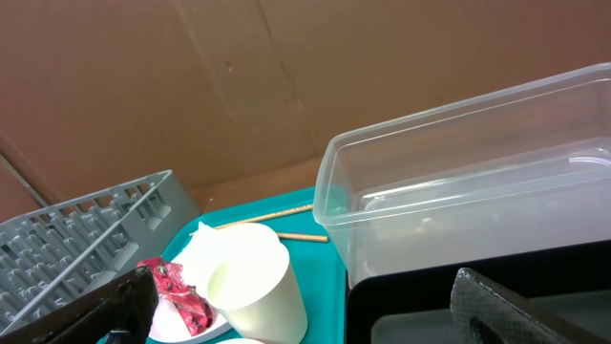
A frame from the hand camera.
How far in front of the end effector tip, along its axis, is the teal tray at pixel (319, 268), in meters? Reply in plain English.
The approach depth from the fingertips to the teal tray at pixel (319, 268) is about 0.207 m.
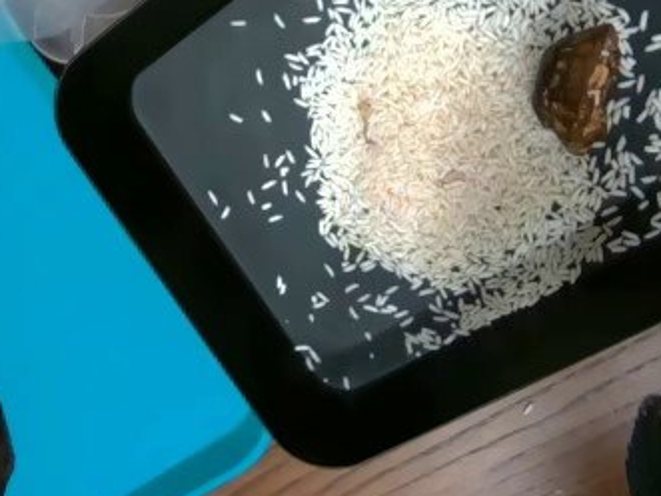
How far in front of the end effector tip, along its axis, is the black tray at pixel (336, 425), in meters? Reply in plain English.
The approach depth from the fingertips to the black tray at pixel (336, 425) is about 0.138 m.
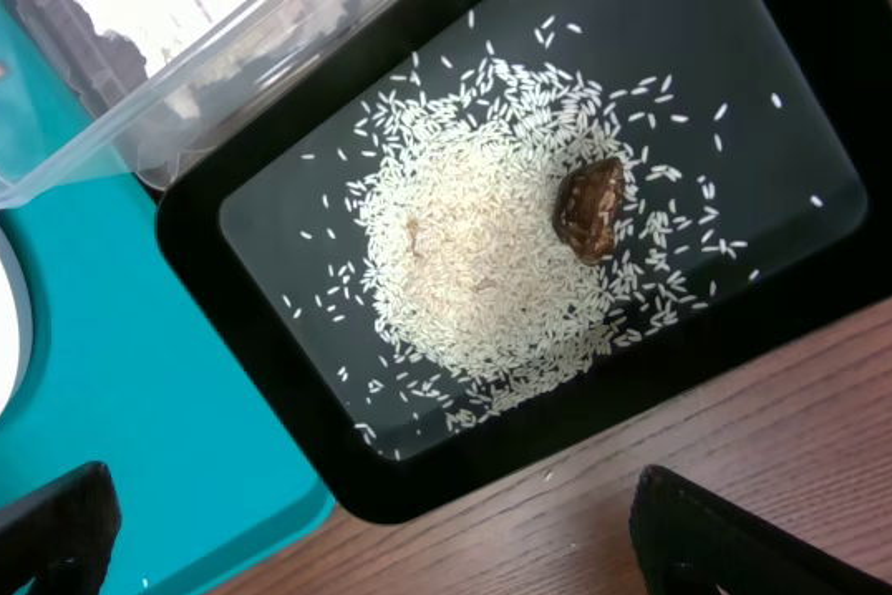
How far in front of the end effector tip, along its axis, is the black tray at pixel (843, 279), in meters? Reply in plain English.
The approach depth from the fingertips to the black tray at pixel (843, 279) is about 0.125 m.
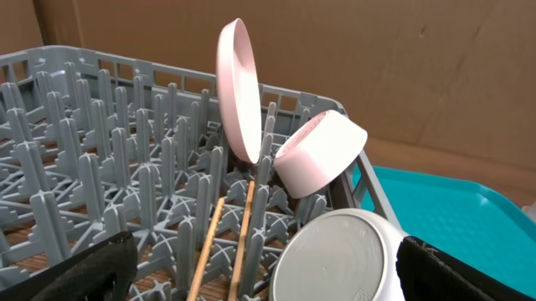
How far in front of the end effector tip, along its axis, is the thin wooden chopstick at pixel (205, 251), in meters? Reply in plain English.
The approach depth from the fingertips to the thin wooden chopstick at pixel (205, 251) is about 0.116 m.
